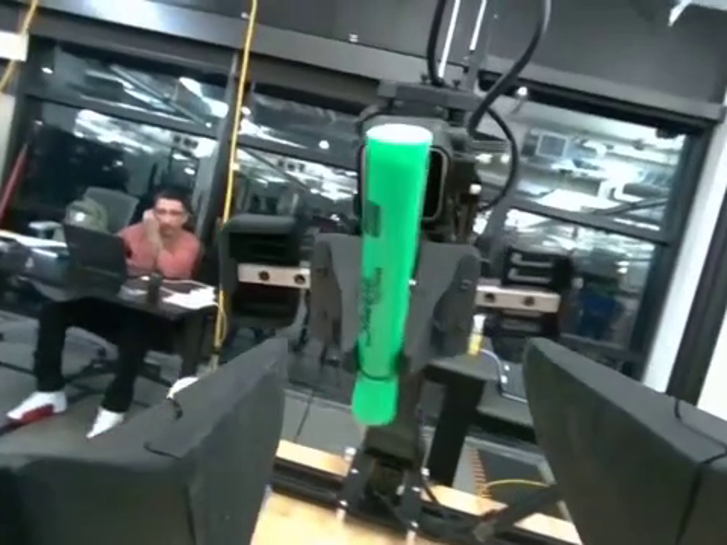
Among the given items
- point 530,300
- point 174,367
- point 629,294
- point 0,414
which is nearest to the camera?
point 530,300

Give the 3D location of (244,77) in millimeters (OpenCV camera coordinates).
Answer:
(-847, -1389, 3502)

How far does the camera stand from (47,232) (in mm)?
3233

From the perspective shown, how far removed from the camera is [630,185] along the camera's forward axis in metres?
3.44

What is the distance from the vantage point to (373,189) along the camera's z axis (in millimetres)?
173

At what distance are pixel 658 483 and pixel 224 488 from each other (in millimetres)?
60

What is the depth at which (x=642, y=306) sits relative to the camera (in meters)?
3.39

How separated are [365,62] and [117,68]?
74.88 inches

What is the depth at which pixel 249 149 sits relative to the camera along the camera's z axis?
3.68 m

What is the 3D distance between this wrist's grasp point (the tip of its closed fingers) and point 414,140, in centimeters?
8.4

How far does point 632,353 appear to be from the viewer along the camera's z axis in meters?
3.43

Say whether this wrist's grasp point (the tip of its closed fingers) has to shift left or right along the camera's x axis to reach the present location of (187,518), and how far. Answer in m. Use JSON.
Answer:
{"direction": "left", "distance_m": 0.032}

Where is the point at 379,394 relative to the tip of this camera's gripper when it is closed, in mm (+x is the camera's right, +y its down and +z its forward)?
(-3, 35, 112)

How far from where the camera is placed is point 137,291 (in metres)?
2.12

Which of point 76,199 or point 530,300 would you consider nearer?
point 530,300

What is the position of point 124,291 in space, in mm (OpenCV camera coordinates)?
(-1015, 81, 2083)

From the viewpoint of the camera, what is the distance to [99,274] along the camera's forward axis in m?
2.19

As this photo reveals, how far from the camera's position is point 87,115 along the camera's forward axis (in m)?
3.73

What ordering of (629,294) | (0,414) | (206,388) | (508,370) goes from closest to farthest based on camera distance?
1. (206,388)
2. (508,370)
3. (0,414)
4. (629,294)

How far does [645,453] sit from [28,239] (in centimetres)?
307.3

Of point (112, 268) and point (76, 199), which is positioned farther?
point (76, 199)

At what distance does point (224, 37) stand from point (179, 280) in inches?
75.25

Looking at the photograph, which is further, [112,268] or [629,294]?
[629,294]

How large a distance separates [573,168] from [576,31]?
0.92 m

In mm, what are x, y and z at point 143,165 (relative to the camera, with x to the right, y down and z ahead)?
(-1673, -811, 3723)

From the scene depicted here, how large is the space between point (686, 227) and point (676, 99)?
86.4 centimetres

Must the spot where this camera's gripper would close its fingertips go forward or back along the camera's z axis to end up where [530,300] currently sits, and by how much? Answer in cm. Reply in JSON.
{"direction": "forward", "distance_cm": 18.1}
